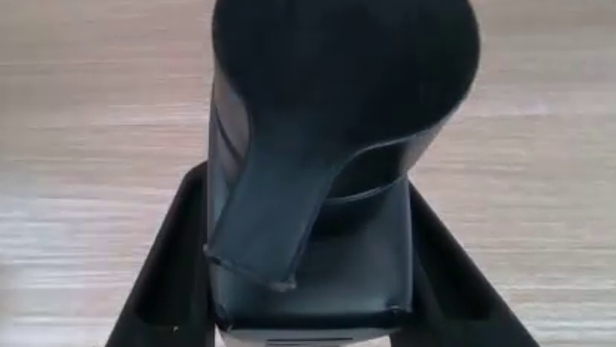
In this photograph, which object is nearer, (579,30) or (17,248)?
(17,248)

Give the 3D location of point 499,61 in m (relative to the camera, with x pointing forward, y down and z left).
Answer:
(0.356, -0.077, -0.132)

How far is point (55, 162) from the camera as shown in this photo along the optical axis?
29.9cm

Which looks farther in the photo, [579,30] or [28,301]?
[579,30]

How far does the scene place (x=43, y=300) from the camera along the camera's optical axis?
265mm

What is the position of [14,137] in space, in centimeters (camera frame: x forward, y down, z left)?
(30.1, -2.5, 19.6)

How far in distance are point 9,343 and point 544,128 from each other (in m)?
0.36

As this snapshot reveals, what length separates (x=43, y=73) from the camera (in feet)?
1.06

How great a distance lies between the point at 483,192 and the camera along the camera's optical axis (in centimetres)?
32.2

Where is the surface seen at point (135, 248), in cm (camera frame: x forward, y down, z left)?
(28.6, 4.6, 10.6)

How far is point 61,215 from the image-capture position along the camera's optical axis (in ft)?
0.94

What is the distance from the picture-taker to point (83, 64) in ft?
1.08

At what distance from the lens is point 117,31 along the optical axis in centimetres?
34.3

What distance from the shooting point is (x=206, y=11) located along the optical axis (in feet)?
1.17

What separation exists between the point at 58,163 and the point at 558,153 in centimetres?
33.0

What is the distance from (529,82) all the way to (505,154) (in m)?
0.06

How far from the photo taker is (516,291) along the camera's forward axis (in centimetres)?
30.1

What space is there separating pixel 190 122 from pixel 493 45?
21.9cm

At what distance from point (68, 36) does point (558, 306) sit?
372 mm

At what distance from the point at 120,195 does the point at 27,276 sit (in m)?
0.07
